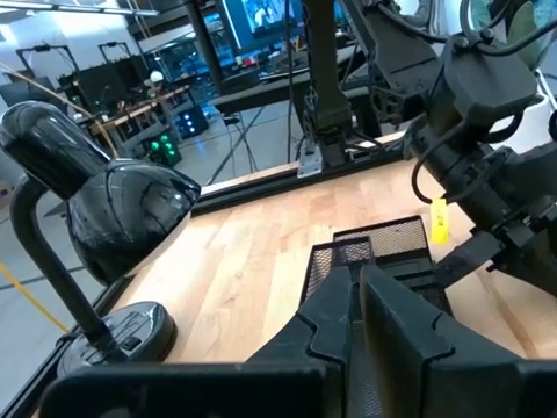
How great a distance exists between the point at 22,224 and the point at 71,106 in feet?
14.20

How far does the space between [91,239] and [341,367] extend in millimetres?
330

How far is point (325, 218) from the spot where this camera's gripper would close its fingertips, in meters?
0.49

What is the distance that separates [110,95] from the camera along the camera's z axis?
4.90m

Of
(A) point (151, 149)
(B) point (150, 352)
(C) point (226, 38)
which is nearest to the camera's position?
(B) point (150, 352)

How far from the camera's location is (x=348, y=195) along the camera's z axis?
2.109 ft

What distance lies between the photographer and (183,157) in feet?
16.97

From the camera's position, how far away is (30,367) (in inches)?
86.35

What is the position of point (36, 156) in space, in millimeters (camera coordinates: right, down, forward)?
(-197, -43, 327)

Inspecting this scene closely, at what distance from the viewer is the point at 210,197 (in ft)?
2.69

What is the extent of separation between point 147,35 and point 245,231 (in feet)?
17.82

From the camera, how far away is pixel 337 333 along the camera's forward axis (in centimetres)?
6.6

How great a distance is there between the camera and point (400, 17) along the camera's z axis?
1.241 ft

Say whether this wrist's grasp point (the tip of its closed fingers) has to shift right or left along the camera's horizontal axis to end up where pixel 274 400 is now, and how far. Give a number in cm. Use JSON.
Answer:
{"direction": "left", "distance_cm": 2.2}

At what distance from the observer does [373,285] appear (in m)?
0.09

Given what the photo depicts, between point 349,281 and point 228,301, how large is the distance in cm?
41.3

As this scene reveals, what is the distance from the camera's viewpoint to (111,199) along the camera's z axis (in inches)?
13.62

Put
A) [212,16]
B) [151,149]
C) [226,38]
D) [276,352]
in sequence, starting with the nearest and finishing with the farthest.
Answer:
1. [276,352]
2. [226,38]
3. [212,16]
4. [151,149]

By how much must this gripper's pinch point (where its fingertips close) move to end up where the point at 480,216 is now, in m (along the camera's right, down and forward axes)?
(0.155, -0.014, 0.202)

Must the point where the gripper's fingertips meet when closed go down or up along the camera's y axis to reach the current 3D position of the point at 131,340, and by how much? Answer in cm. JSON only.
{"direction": "down", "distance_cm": 12.5}

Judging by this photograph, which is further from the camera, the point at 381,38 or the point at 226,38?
the point at 226,38

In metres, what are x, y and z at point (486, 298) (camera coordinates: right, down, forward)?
(0.198, 0.086, 0.336)

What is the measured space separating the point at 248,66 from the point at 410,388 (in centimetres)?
148.5

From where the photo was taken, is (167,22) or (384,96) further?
(167,22)

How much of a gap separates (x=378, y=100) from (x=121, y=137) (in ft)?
16.24

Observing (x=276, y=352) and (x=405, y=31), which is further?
(x=405, y=31)

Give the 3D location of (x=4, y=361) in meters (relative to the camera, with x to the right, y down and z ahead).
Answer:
(-1.606, 0.900, 2.356)
